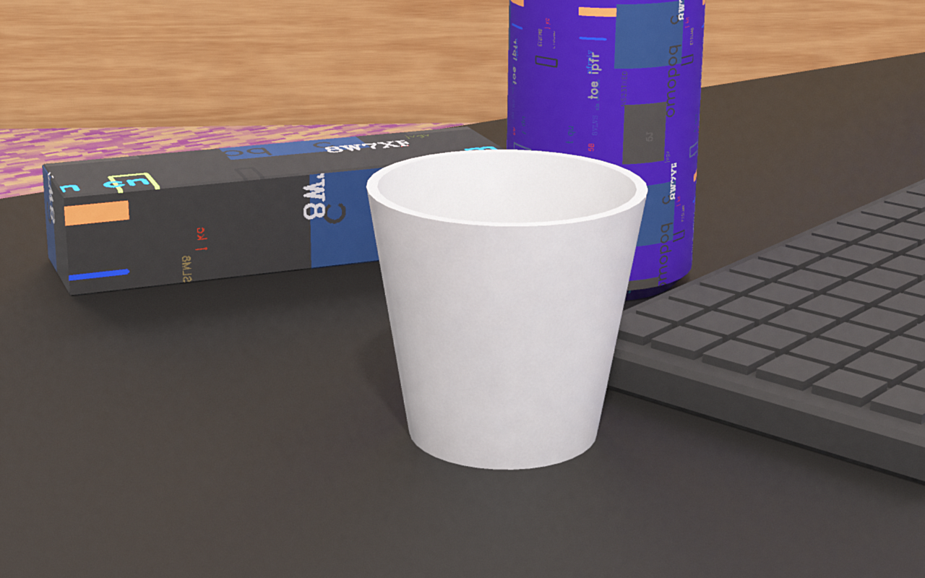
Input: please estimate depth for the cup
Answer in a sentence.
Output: The depth of the cup is 486 millimetres.
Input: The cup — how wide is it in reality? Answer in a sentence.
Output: The estimated width of the cup is 66 millimetres.
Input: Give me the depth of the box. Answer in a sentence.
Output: Measured from the camera, the box is 660 millimetres away.
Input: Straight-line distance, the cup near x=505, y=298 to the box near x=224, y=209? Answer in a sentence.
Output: Measured in 3D, the distance from the cup near x=505, y=298 to the box near x=224, y=209 is 202 millimetres.
